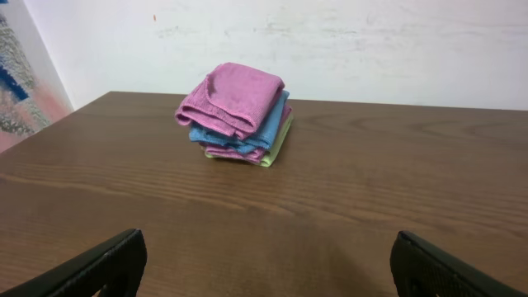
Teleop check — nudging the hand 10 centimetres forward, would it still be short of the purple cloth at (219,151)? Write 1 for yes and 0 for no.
1
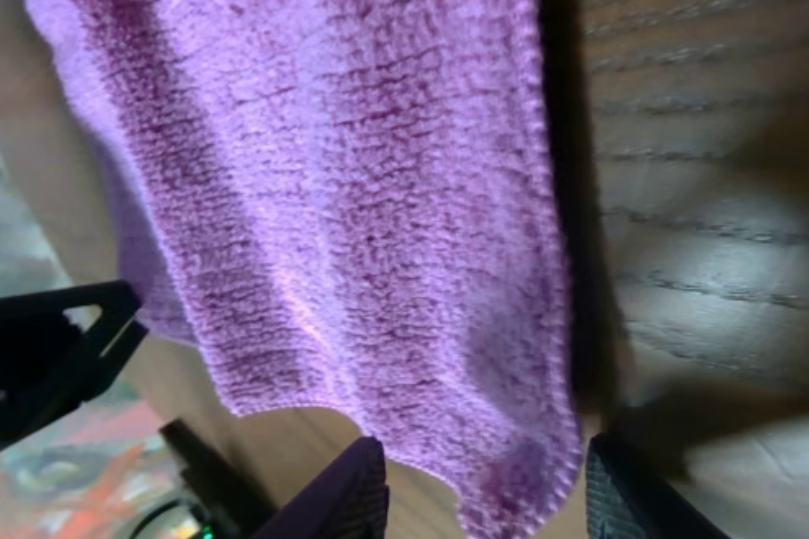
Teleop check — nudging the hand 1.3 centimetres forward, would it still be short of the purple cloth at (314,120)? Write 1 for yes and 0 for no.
1
